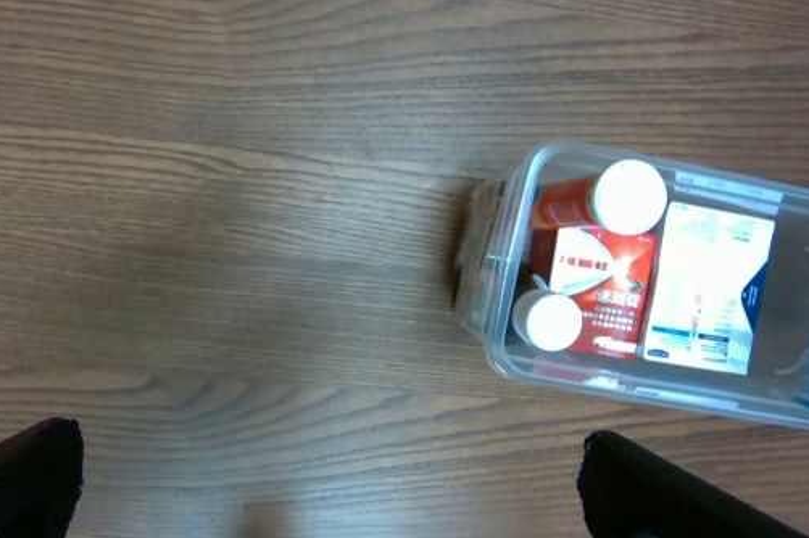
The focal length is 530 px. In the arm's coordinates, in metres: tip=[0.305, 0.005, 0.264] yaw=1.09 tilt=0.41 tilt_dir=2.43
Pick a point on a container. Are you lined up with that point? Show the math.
Container: at (755, 397)
Going straight down, the gripper lands at: (289, 288)
Offset right in the image ≈ 0.296 m
Offset up in the image ≈ -0.062 m
Image right, in the arm's axes = (cos(yaw), sin(yaw)) = (cos(1.09), sin(1.09)) = (0.462, 0.887)
Image up, in the arm's axes = (-sin(yaw), cos(yaw)) = (-0.887, 0.462)
Move = offset right × image right + offset up × image up = 0.296 × (0.462, 0.887) + (-0.062) × (-0.887, 0.462) = (0.192, 0.234) m
Goal = tip + move = (0.305, 0.005) + (0.192, 0.234) = (0.497, 0.239) m
Length of the move = √(0.192² + 0.234²) = 0.303 m
Lined up (within 0.02 m)? 0.303 ≥ 0.02, so no
